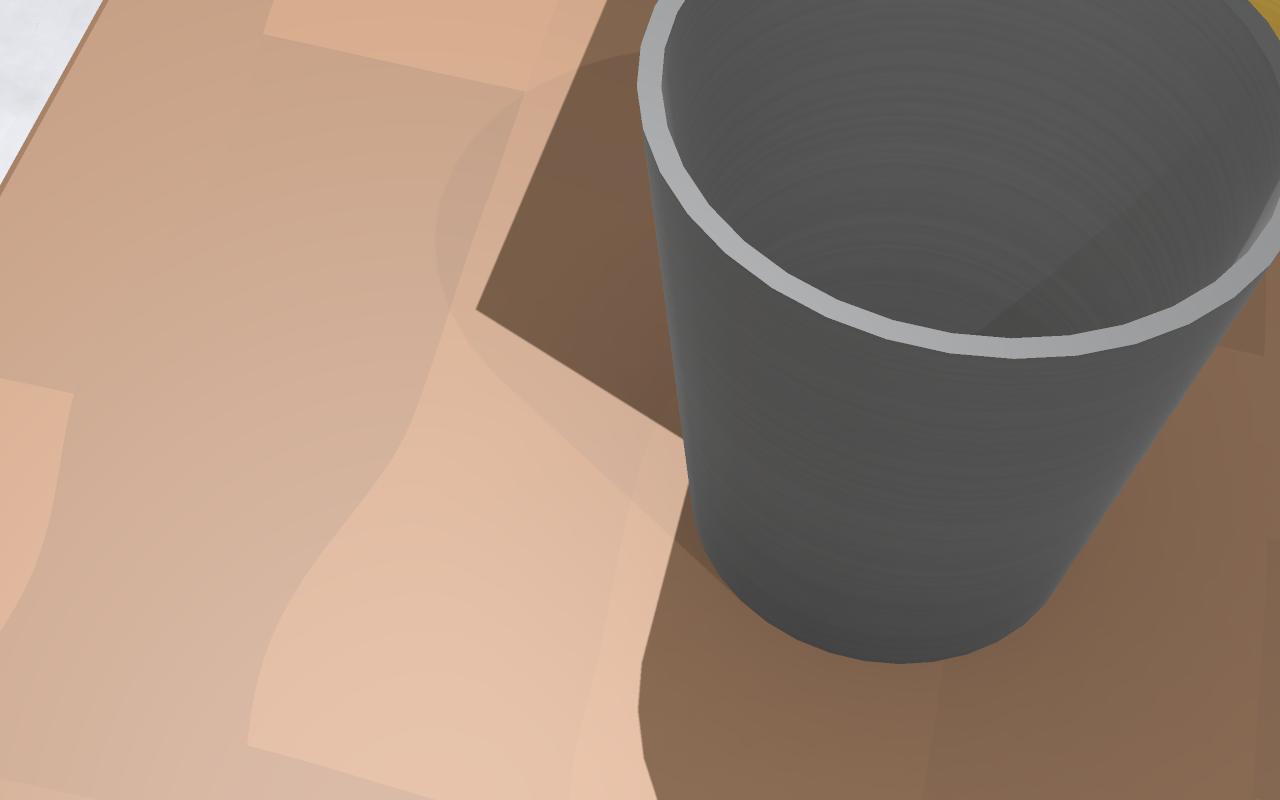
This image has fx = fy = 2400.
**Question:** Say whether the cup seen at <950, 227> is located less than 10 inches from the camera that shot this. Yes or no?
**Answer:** no

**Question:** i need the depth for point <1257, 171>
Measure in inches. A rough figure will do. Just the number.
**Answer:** 12

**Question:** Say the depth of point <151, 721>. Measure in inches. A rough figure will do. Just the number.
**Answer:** 13

